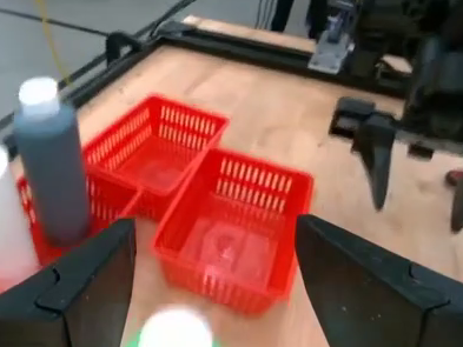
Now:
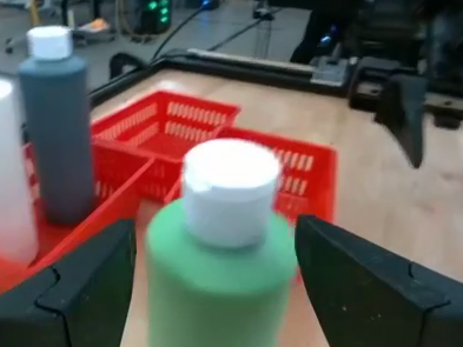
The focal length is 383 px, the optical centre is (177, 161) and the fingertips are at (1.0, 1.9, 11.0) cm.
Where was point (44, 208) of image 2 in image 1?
[42, 231]
